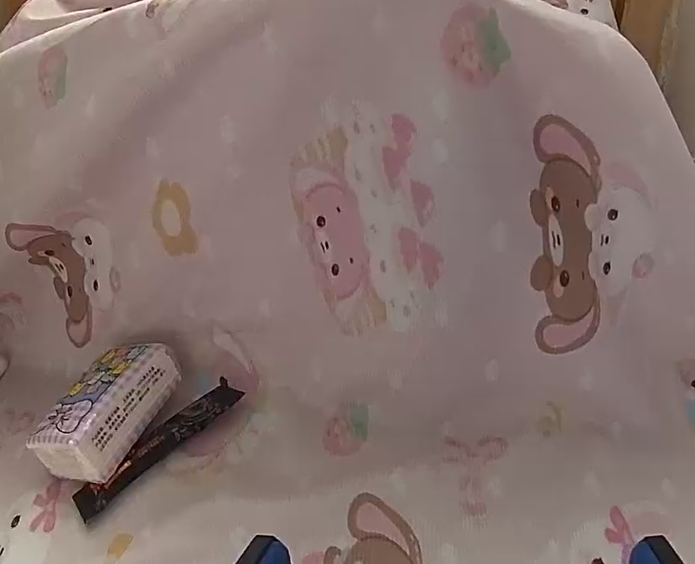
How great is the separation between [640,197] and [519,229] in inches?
2.16

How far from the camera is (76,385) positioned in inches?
9.12

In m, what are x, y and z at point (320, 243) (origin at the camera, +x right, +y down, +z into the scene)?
(-0.011, -0.016, 0.216)

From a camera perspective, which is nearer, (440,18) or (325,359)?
(440,18)

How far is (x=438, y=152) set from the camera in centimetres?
18.6

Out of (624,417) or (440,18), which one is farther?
(624,417)

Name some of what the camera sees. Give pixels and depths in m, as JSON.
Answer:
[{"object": "dark wrapper", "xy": [160, 447], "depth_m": 0.220}]

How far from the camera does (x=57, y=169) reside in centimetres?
21.8

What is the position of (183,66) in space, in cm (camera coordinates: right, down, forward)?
(-7.0, -9.0, 19.1)

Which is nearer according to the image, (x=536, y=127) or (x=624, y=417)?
(x=536, y=127)

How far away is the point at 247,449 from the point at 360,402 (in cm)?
5.7

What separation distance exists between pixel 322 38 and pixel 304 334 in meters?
0.128

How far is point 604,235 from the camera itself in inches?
7.85

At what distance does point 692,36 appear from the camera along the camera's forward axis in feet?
0.922

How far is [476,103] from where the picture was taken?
179 mm

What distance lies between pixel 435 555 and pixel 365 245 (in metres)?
0.125

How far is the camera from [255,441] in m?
0.230

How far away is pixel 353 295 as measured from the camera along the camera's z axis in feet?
0.717
